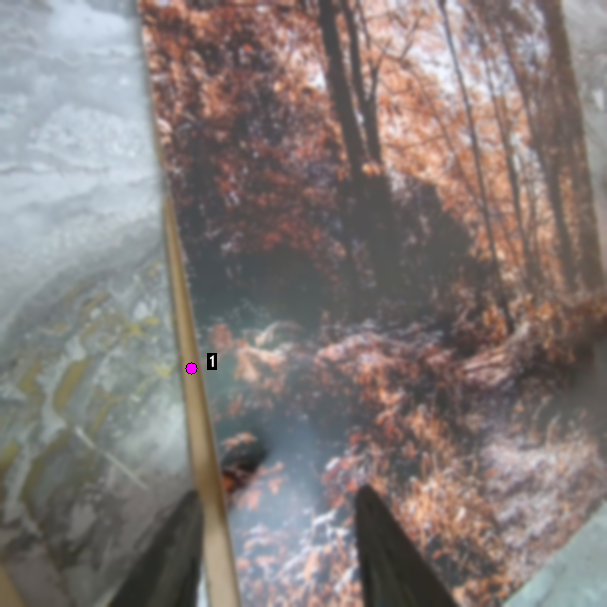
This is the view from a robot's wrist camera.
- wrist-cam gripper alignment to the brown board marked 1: left: 2.6 cm, up: 2.5 cm
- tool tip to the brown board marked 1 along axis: 2.7 cm
